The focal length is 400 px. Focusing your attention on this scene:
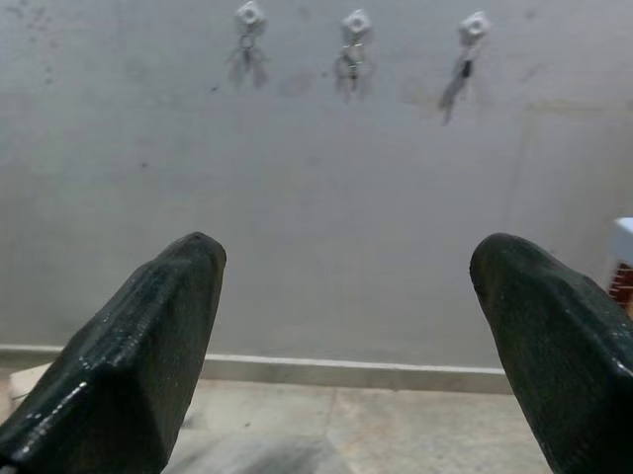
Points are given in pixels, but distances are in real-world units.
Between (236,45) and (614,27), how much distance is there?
2.562 feet

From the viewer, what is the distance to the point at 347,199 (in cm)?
96.9

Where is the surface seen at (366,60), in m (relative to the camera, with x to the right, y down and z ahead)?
(0.107, -0.363, 0.847)

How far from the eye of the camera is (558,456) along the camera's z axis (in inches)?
2.68

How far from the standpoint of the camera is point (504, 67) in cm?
84.6

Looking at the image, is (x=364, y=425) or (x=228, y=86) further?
(x=364, y=425)

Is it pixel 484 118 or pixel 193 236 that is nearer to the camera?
pixel 193 236

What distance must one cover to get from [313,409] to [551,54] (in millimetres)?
1058

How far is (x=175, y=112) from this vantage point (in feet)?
2.971

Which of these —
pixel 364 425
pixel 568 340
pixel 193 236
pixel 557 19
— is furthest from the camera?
pixel 364 425

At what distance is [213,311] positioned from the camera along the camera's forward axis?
0.312 feet

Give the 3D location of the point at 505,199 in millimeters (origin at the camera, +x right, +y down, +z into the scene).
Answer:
(453, -75, 952)

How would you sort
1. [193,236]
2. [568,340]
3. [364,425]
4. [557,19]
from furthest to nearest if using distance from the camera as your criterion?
1. [364,425]
2. [557,19]
3. [193,236]
4. [568,340]

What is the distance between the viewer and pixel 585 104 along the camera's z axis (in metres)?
0.865

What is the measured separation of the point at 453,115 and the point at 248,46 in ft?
1.533

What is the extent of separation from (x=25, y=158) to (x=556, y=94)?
1232 millimetres

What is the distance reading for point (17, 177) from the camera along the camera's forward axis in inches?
38.69

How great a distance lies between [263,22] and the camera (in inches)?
32.63

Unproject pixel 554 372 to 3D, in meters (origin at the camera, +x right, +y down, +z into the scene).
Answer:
(0.041, 0.024, 0.069)

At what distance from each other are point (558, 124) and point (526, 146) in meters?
0.077

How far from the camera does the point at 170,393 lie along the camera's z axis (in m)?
0.070

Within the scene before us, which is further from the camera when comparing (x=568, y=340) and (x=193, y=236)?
(x=193, y=236)

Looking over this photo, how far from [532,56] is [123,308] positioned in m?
0.990
